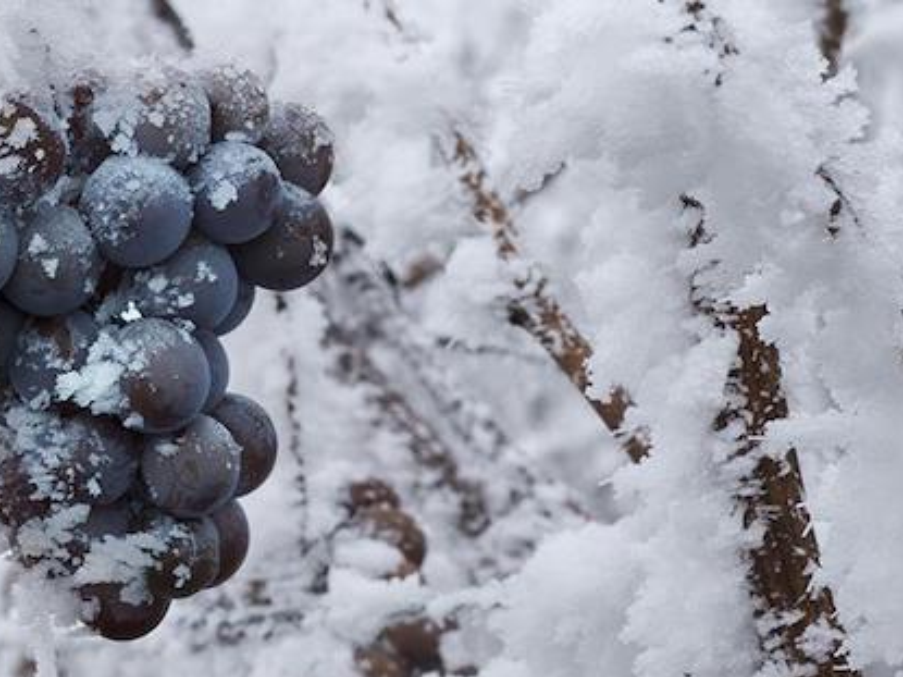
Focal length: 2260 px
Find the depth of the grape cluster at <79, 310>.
0.267 metres

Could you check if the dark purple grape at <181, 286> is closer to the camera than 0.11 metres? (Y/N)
N

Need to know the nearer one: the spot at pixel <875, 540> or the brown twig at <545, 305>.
the spot at pixel <875, 540>

